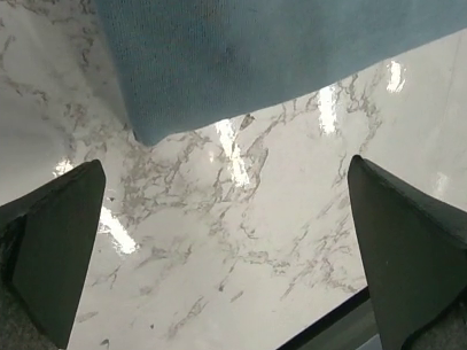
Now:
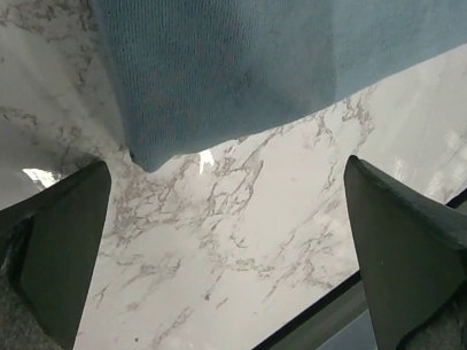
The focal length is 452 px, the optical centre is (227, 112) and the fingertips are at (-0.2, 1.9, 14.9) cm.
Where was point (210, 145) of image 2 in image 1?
[206, 123]
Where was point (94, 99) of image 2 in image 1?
[97, 78]
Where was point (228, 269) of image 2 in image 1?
[241, 260]
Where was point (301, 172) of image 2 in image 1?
[309, 164]
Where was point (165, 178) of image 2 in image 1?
[170, 160]
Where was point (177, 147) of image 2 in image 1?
[172, 122]
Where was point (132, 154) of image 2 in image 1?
[135, 133]
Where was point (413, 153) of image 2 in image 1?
[429, 151]
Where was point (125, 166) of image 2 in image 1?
[130, 146]
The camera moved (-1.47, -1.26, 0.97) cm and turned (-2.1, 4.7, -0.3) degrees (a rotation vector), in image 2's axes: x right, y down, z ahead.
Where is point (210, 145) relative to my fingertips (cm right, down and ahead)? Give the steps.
Same point in image 1: (206, 123)
Lens distortion: small
With the camera's turn undone = (206, 123) rotated by (2.1, -4.7, 0.3) degrees = (169, 106)
Shift in x = 169 - 210 = -41 px
Pixels from centre = 169 - 227 = -58 px
Depth = (focal length * move right - pixels from centre * move ahead) / shift = (452 * (-1.47) - (-58) * 0.97) / (-41) = (-664.44 - (-56.26)) / (-41) = -608.18 / (-41) = 14.8 cm
Right of the camera = (x - centre x) * depth / focal length = (210 - 227) * 14.8 / 452 = -0.6 cm
Down from the camera = (y - centre y) * depth / focal length = (145 - 112) * 14.8 / 452 = 1.1 cm
Offset = (right, down, depth) - fingertips = (-0.6, 1.1, 14.8) - (-0.2, 1.9, 14.9) = (-0.4, -0.8, -0.1) cm
Between the fingers? maybe
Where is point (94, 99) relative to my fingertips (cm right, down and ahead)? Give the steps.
Same point in image 1: (97, 78)
Lens distortion: small
With the camera's turn undone = (97, 78) rotated by (2.1, -4.7, 0.3) degrees = (55, 59)
Shift in y = 59 - 99 = -40 px
Pixels from centre = 59 - 112 = -53 px
Depth = (focal length * move down - pixels from centre * move ahead) / shift = (452 * (-1.26) - (-53) * 0.97) / (-40) = (-569.52 - (-51.41)) / (-40) = -518.11 / (-40) = 13.0 cm
Right of the camera = (x - centre x) * depth / focal length = (94 - 227) * 13.0 / 452 = -3.8 cm
Down from the camera = (y - centre y) * depth / focal length = (99 - 112) * 13.0 / 452 = -0.4 cm
Offset = (right, down, depth) - fingertips = (-3.8, -0.4, 13.0) - (-0.2, 1.9, 14.9) = (-3.6, -2.3, -1.9) cm
Between the fingers? no
